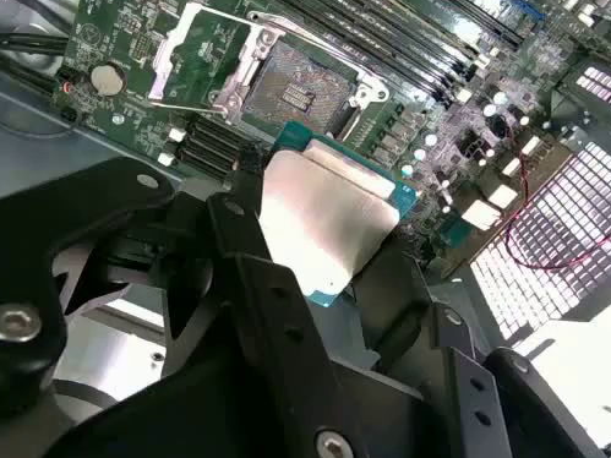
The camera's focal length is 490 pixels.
[request] I'd like the distance from the camera to the cover at (238, 74). [inches] Reply in plain English.
[reply] That's 12.1 inches.
[request] Could you check which is nearer to the camera, the cpu at (322, 213) or the spot at pixel (556, 457)? Reply in plain English.
[reply] That would be the spot at pixel (556, 457).
[request] What's the range from the camera to the spot at pixel (528, 282)? [inches] Reply in plain English.
[reply] The camera is 11.8 inches from the spot at pixel (528, 282).
[request] Which is closer to the camera if you compare the spot at pixel (227, 263) and the spot at pixel (371, 41)? Reply in plain English.
[reply] I'd say the spot at pixel (227, 263).
[request] Quick one: depth of the spot at pixel (489, 56)? [inches] Reply in plain English.
[reply] Roughly 12.3 inches.
[request] At what distance from the camera does the spot at pixel (201, 1) appear? [inches] Reply in plain English.
[reply] I'd estimate 11.5 inches.
[request] Give me the depth of the spot at pixel (244, 99). [inches] Reply in plain English.
[reply] About 12.6 inches from the camera.
[request] What's the distance between the cpu at (322, 213) and the spot at pixel (556, 457)? [inches] Reply in plain English.
[reply] Around 3.3 inches, point to point.
